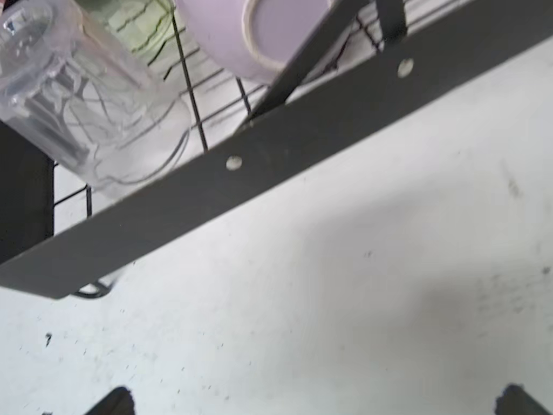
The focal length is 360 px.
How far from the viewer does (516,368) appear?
14.9 centimetres

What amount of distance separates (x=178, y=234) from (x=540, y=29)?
0.748 ft

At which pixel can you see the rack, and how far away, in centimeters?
(306, 158), 20.3 centimeters

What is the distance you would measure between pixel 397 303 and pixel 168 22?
28.9cm

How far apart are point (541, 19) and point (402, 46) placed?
0.08 meters

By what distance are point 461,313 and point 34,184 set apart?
0.29m

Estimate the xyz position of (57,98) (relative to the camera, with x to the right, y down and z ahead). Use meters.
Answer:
(-0.111, -0.053, 0.199)

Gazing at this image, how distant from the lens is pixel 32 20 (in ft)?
0.67

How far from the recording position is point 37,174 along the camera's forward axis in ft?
0.95

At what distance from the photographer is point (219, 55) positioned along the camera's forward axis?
213 millimetres

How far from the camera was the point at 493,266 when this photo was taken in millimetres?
167

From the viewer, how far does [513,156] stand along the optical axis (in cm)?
18.3

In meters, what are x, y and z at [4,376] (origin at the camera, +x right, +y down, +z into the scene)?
(-0.178, 0.105, 0.267)

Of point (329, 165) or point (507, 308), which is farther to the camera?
point (329, 165)

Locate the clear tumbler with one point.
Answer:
(63, 90)

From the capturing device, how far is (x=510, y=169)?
0.18 metres

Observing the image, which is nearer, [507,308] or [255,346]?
[507,308]

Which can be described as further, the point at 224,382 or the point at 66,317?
the point at 66,317

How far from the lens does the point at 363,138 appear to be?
0.669ft
